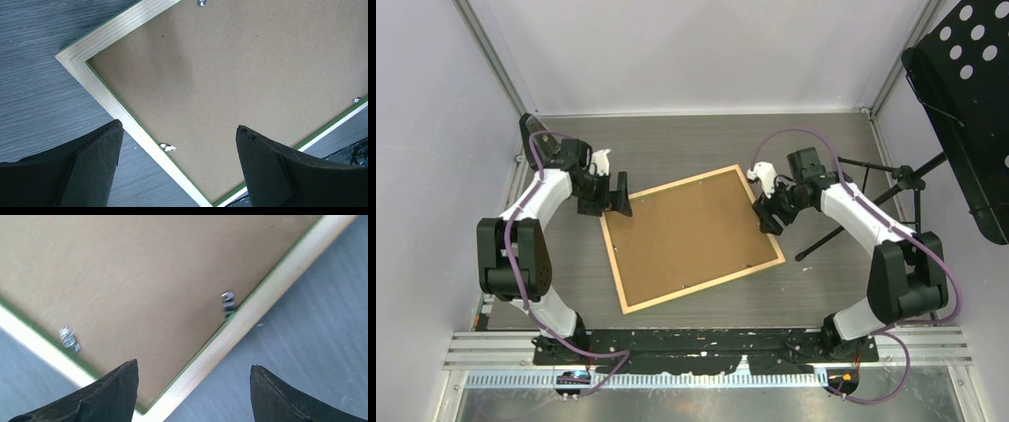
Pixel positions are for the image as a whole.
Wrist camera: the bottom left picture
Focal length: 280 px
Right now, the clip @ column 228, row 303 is 80 mm from the gripper tips.
